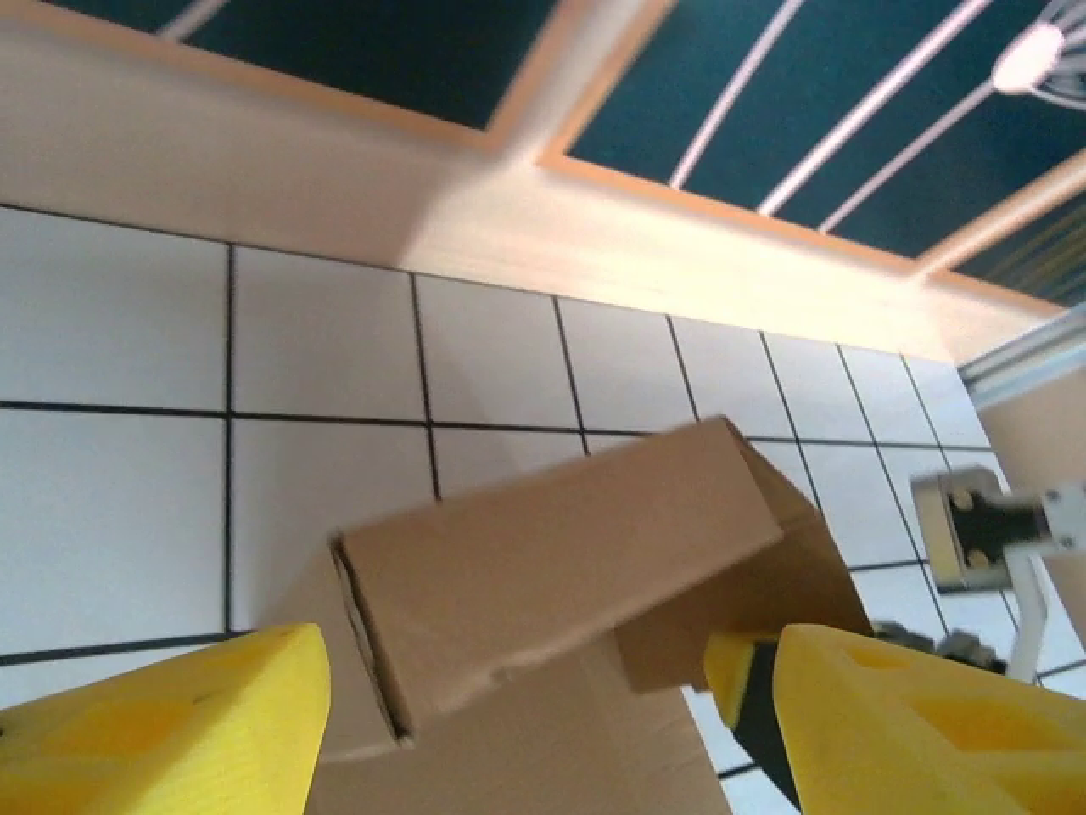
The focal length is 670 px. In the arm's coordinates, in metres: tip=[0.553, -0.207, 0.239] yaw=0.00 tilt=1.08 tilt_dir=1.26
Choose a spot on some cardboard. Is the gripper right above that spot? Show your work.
Cardboard: at (564, 742)
Spot straight below the gripper: (377, 712)
Error right in the picture ~ 0.139 m
Error up in the picture ~ 0.010 m, after correcting for the viewing angle (in raw pixels, the point is below the landing spot)
Picture right, in the arm's axes = (cos(yaw), sin(yaw)) = (cos(0.00), sin(0.00)) = (1.000, 0.000)
Picture up, in the arm's axes = (-sin(yaw), cos(yaw)) = (0.000, 1.000)
Move = error right * picture right + error up * picture up = 0.139 * (1.000, 0.000) + 0.010 * (0.000, 1.000) = (0.139, 0.010) m
Target = tip + move = (0.553, -0.207) + (0.139, 0.010) = (0.692, -0.197) m
Distance to move = sqrt(0.139**2 + 0.010**2) = 0.139 m
Lined up (within 0.02 m)? 0.139 >= 0.02, so no
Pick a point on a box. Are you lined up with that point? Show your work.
Box: at (666, 542)
Spot straight below the gripper: (377, 712)
Error right in the picture ~ 0.082 m
Error up in the picture ~ 0.053 m
Picture right, in the arm's axes = (cos(yaw), sin(yaw)) = (cos(0.00), sin(0.00)) = (1.000, 0.000)
Picture up, in the arm's axes = (-sin(yaw), cos(yaw)) = (0.000, 1.000)
Move = error right * picture right + error up * picture up = 0.082 * (1.000, 0.000) + 0.053 * (0.000, 1.000) = (0.082, 0.053) m
Target = tip + move = (0.553, -0.207) + (0.082, 0.053) = (0.635, -0.154) m
Distance to move = sqrt(0.082**2 + 0.053**2) = 0.098 m
Lined up (within 0.02 m)? 0.098 >= 0.02, so no
